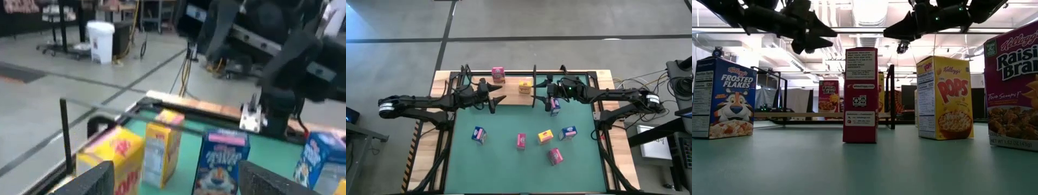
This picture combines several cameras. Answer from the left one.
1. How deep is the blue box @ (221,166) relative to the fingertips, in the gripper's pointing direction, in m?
0.255 m
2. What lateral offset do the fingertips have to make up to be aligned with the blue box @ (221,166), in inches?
3.7 in right
